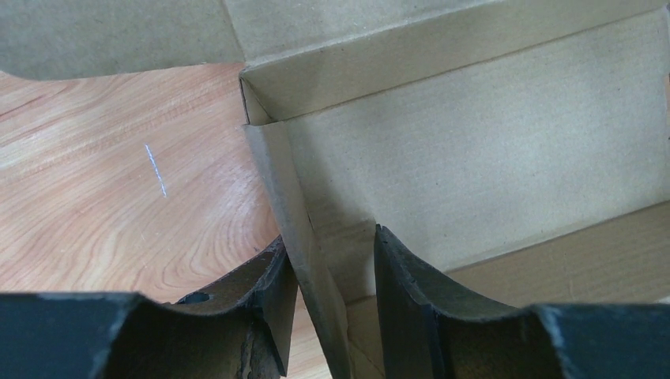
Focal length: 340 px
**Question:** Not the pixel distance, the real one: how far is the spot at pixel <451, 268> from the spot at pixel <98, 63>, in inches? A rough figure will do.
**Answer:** That's roughly 7 inches.

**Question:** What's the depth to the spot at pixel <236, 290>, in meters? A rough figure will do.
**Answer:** It's roughly 0.08 meters from the lens.

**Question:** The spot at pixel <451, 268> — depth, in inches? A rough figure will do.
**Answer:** Depth: 6 inches.

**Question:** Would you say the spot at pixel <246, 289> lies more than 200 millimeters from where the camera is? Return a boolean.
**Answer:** False

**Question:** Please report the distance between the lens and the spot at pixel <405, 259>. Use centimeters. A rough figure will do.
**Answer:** It's about 10 centimeters away.

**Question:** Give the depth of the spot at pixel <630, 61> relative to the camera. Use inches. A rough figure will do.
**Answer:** Close to 6 inches.

